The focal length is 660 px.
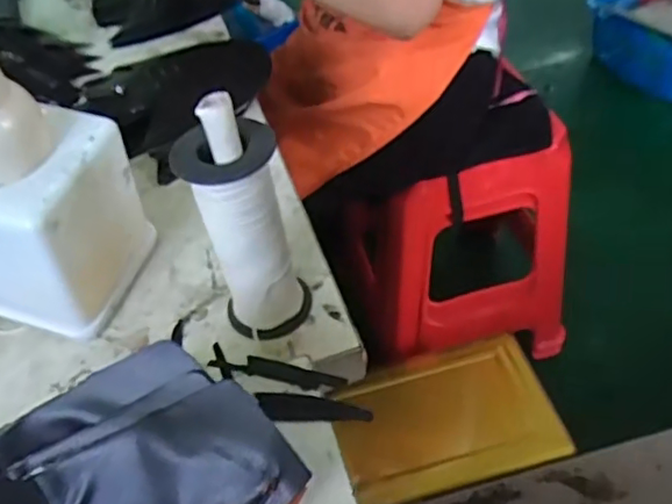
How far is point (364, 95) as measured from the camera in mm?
804

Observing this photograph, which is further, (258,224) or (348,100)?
(348,100)

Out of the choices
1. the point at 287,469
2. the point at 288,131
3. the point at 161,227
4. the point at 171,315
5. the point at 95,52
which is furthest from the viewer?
the point at 288,131

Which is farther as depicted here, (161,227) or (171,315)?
(161,227)

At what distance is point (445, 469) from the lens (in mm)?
914

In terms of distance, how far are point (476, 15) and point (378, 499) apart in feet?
2.064

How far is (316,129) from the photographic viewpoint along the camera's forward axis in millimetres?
864

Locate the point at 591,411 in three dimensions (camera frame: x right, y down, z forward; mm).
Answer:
(503, 315, 1302)

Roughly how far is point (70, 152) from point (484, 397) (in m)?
0.768

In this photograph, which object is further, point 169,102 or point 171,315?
point 169,102

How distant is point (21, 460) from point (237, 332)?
17.4 cm

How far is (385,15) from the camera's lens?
0.630 meters

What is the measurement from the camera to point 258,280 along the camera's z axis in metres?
0.415

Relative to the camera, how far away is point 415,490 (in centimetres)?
88.9

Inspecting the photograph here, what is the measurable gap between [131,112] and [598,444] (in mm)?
1113

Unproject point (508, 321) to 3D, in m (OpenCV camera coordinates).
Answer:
(0.319, 0.128, 1.221)

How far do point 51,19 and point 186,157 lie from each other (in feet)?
2.043

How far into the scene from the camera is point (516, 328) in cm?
124.8

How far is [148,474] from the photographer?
30.2 centimetres

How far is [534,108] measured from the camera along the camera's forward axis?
42.76 inches

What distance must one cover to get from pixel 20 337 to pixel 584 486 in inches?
28.22

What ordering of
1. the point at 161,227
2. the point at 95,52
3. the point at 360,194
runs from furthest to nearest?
the point at 360,194 > the point at 95,52 > the point at 161,227

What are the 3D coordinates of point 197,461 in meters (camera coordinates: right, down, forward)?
(-0.062, 0.094, 0.297)
